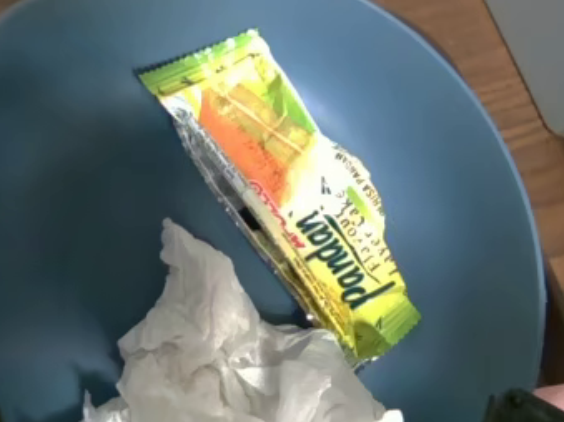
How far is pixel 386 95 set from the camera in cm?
21.2

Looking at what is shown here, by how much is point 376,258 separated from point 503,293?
0.046 meters

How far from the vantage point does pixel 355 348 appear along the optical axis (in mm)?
192

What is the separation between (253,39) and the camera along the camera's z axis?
211mm

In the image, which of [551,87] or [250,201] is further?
[551,87]

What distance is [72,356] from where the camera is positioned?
0.175 m

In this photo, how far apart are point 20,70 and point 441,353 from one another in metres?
0.174

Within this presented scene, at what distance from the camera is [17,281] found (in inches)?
6.72

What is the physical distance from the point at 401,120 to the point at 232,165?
6.8 cm

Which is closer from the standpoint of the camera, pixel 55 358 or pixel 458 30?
pixel 55 358

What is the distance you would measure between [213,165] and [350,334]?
0.264 feet

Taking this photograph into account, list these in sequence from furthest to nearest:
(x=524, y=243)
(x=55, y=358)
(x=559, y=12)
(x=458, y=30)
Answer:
(x=458, y=30), (x=559, y=12), (x=524, y=243), (x=55, y=358)

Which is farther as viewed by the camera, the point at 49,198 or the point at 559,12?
the point at 559,12

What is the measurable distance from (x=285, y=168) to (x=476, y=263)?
0.079m

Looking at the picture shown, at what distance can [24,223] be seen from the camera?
17.7 centimetres

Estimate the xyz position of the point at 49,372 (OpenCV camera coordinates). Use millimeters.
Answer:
(-76, 53, 168)

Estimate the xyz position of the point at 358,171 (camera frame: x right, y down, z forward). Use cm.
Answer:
(2.9, -1.5, 21.6)

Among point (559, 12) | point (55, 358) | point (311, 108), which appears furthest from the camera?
point (559, 12)

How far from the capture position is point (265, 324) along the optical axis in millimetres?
183

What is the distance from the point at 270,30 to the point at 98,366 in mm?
138

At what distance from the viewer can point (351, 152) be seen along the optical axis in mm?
224

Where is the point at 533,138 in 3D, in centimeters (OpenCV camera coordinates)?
(12.4, -3.6, 27.8)

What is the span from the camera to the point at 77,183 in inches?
7.53
